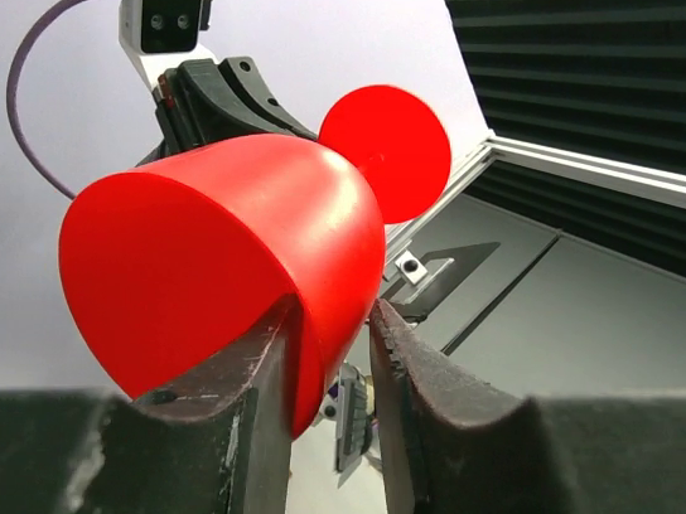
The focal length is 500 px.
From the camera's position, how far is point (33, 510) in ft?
0.098

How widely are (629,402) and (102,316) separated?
151 millimetres

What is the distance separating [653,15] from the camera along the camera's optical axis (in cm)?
210.2

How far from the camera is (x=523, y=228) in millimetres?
3789

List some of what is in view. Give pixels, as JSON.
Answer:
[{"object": "wine glass", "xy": [223, 268]}]

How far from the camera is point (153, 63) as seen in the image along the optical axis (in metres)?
0.307

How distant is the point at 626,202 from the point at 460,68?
101.66 inches

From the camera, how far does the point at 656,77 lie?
90.95 inches

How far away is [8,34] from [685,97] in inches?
106.99

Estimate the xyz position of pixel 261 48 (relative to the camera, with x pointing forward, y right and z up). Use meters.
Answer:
(0.678, -0.113, 0.290)

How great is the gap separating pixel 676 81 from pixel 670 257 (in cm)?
122.8

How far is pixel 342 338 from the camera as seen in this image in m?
0.137

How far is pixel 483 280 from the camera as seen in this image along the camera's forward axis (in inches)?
141.41

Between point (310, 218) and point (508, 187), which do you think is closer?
point (310, 218)

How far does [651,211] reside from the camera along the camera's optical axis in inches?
113.24

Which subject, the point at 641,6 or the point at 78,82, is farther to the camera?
the point at 641,6

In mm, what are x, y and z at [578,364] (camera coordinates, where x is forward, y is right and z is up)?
(2911, 1383, -633)

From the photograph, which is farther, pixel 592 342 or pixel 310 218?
pixel 592 342
